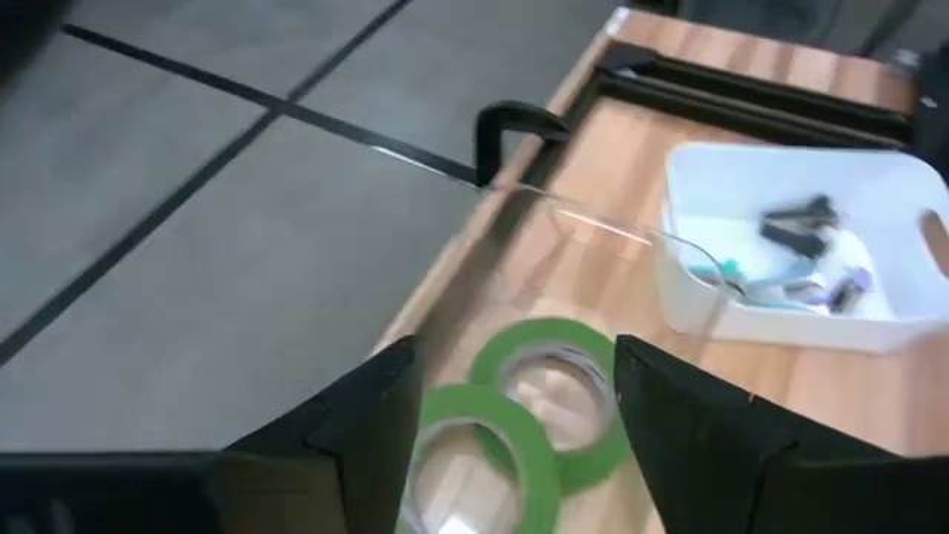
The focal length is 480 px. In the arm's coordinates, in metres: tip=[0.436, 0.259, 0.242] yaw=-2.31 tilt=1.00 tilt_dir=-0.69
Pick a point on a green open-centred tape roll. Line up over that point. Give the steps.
Green open-centred tape roll: pixel (584, 465)
Going straight down, the gripper lands at: (523, 521)
Error right in the picture ≈ 0.041 m
Error up in the picture ≈ 0.036 m
Picture right, in the arm's axes = (cos(yaw), sin(yaw)) = (cos(-2.31), sin(-2.31)) = (-0.674, -0.739)
Picture up, in the arm's axes = (-sin(yaw), cos(yaw)) = (0.739, -0.674)
Move = error right × picture right + error up × picture up = 0.041 × (-0.674, -0.739) + 0.036 × (0.739, -0.674) = (-0.001, -0.055) m
New position = tip + move = (0.436, 0.259) + (-0.001, -0.055) = (0.435, 0.204) m
Distance to move = √((-0.001)² + (-0.055)²) = 0.055 m
Already lined up (within 0.02 m)? 0.055 ≥ 0.02, so no
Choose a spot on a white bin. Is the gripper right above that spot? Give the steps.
White bin: pixel (733, 180)
Going straight down, the gripper lands at: (523, 521)
Error right in the picture ≈ 0.189 m
Error up in the picture ≈ 0.250 m
Picture right, in the arm's axes = (cos(yaw), sin(yaw)) = (cos(-2.31), sin(-2.31)) = (-0.674, -0.739)
Picture up, in the arm's axes = (-sin(yaw), cos(yaw)) = (0.739, -0.674)
Move = error right × picture right + error up × picture up = 0.189 × (-0.674, -0.739) + 0.250 × (0.739, -0.674) = (0.057, -0.308) m
New position = tip + move = (0.436, 0.259) + (0.057, -0.308) = (0.493, -0.049) m
Distance to move = √(0.057² + (-0.308)²) = 0.313 m
Lined up (within 0.02 m)? 0.313 ≥ 0.02, so no
